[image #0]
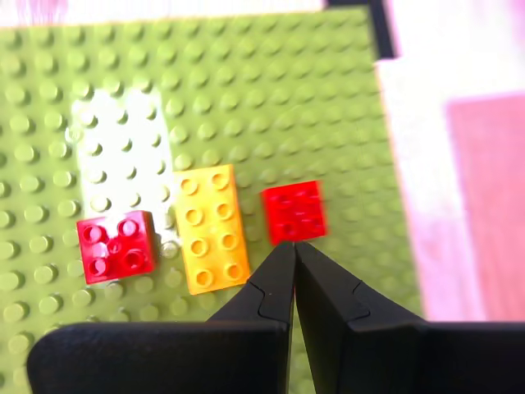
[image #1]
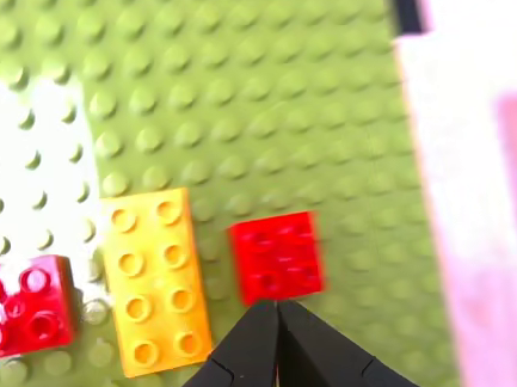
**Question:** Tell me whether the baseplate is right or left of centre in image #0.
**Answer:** left

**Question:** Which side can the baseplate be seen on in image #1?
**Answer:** left

